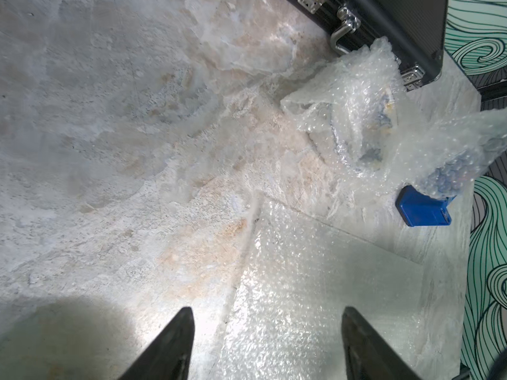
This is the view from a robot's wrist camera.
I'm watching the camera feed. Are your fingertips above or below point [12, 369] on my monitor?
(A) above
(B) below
A
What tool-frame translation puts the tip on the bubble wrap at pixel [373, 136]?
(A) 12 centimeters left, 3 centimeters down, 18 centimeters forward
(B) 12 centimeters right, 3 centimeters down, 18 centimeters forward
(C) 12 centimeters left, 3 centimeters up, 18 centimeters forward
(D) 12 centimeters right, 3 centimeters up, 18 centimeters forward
D
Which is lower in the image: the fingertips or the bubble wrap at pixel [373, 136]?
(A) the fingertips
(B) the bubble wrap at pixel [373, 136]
A
